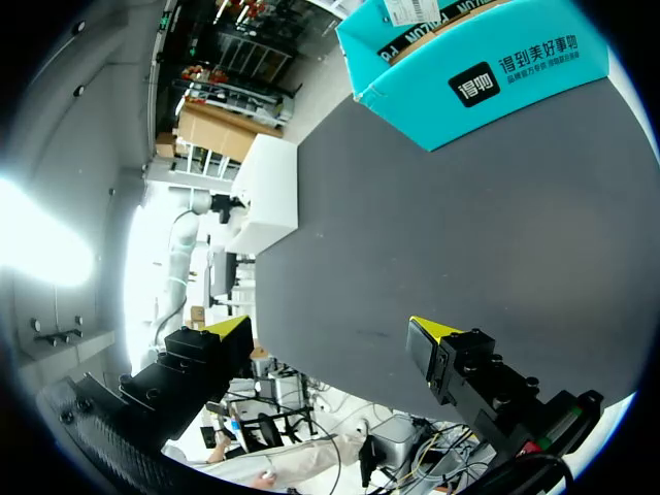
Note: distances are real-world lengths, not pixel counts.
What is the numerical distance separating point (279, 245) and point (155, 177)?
513.9 cm

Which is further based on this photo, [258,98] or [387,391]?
[258,98]

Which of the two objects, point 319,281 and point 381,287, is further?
point 319,281

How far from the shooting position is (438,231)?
27.7 cm

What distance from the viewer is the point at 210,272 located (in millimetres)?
2445

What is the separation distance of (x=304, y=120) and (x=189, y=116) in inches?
70.71

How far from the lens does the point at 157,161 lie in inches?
146.31

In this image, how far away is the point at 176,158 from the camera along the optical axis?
404.4 cm

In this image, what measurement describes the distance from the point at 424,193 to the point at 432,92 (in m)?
0.154

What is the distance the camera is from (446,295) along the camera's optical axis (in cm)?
25.6

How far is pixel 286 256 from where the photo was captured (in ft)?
2.129

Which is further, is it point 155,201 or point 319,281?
point 155,201

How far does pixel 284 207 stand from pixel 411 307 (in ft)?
1.420

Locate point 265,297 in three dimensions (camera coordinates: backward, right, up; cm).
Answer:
(-76.0, -24.2, -19.9)

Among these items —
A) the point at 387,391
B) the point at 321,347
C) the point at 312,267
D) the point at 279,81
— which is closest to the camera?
the point at 387,391

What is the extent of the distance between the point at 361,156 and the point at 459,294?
323mm

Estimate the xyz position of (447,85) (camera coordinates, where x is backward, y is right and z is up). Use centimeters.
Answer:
(-16.7, 12.6, 17.2)

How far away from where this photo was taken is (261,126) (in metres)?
3.031

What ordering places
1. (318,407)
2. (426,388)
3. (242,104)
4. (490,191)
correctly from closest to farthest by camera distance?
1. (490,191)
2. (426,388)
3. (318,407)
4. (242,104)

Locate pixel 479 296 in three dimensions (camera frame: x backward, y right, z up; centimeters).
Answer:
(-21.9, 18.1, -6.6)

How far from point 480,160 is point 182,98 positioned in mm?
5443

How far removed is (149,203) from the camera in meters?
3.565

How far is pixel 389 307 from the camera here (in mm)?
330
